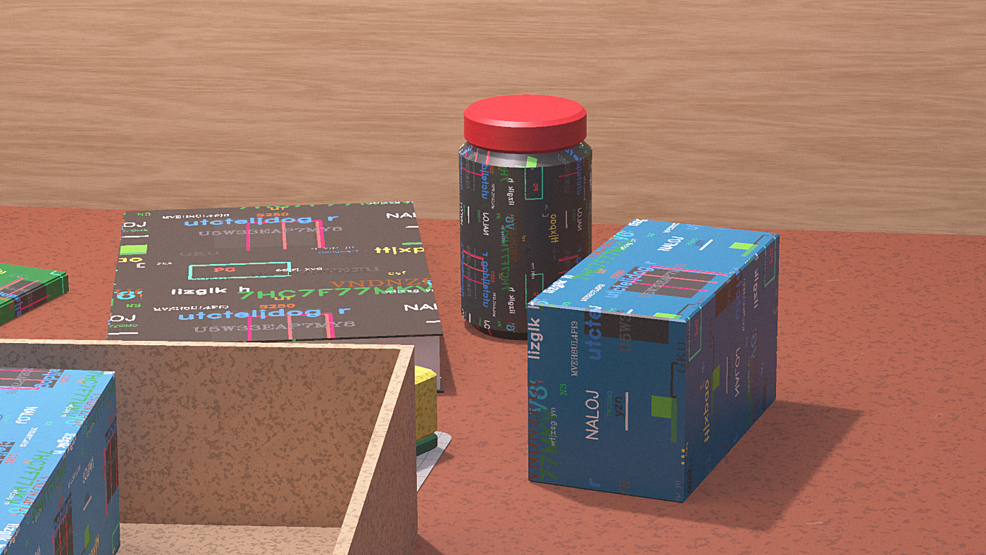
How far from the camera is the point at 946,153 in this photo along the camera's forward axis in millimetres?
1518

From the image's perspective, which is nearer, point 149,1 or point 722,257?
point 722,257

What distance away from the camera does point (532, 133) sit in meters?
1.214

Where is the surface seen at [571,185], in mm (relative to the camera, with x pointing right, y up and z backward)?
(36, 42, -1226)

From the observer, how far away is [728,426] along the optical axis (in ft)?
3.615

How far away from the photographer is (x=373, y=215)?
1.350 metres

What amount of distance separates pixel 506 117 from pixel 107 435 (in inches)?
12.18

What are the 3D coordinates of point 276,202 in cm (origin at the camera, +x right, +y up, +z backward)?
(-12.7, 4.4, -158.3)

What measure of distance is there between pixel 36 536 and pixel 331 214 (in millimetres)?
494

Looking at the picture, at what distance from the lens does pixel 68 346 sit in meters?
1.012

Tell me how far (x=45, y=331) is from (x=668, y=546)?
1.245 feet

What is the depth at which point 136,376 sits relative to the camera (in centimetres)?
101.4

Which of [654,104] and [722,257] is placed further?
[654,104]

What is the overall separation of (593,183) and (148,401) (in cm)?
57.6

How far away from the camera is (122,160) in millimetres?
1588

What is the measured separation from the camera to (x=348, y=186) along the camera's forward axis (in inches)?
61.95

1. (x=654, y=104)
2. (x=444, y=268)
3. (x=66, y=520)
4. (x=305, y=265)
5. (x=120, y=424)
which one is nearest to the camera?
(x=66, y=520)
